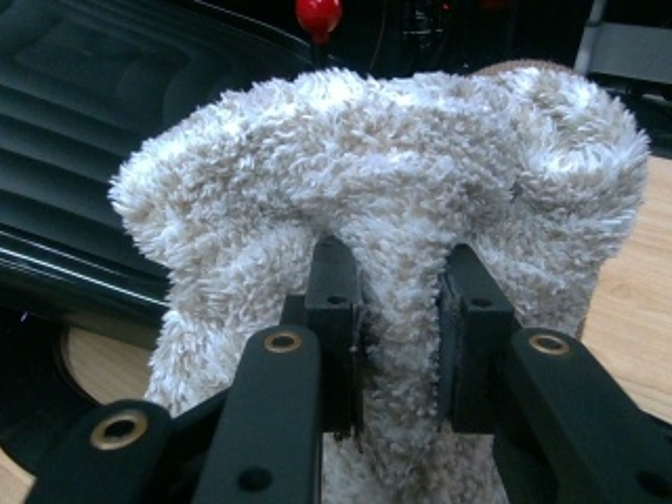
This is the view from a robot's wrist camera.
> Give me the direct distance from the surface at 406,452 to the surface at 427,454. In centimeters, please.
0.5
> Who's farther from the camera here, the surface at 143,204 or the surface at 206,412?
surface at 143,204
> Tell me the distance from the viewpoint to the surface at 618,360. In centimeters, please.
25.0
> dist the surface at 240,244 to the fluffy beige cloth @ 383,177 (centimeters)?
3.7
> Checking: how far is the fluffy beige cloth @ 383,177 from my camera right now (centimeters)?
9.5
